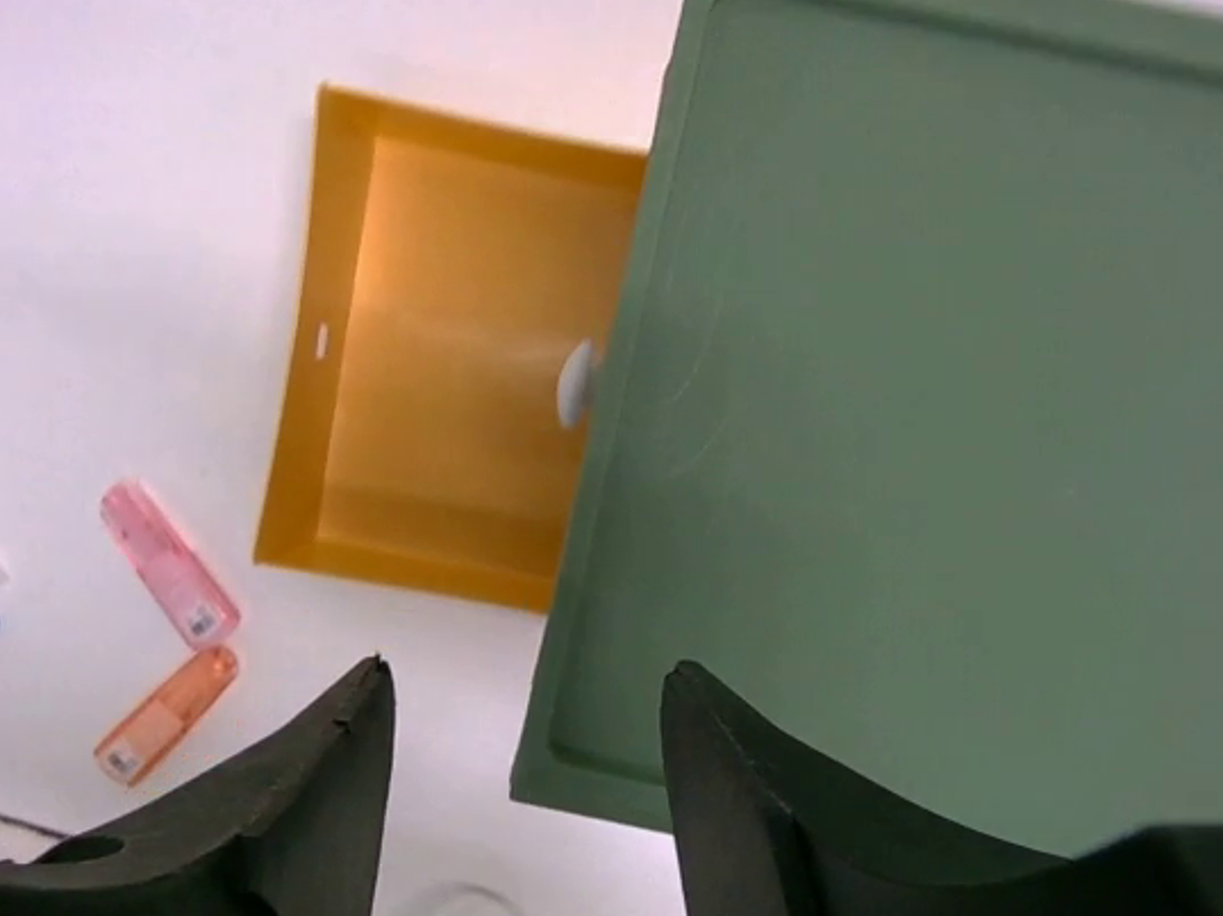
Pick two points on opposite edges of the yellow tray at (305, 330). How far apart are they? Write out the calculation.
True size ≈ 19.5 cm
Opposite edges: (395, 588), (483, 121)
Apparent size = √((483 - 395)² + (588 - 121)²) = 475 px
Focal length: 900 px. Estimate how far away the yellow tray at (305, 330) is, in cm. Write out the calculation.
Distance = focal length · true size / apparent size = 900 · 19.5 / 475 = 36.9 cm
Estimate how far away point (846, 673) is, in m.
0.19
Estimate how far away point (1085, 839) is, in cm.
19.5
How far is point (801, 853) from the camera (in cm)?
7.3
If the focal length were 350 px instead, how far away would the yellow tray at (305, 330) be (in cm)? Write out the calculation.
Distance = focal length · true size / apparent size = 350 · 19.5 / 475 = 14.4 cm
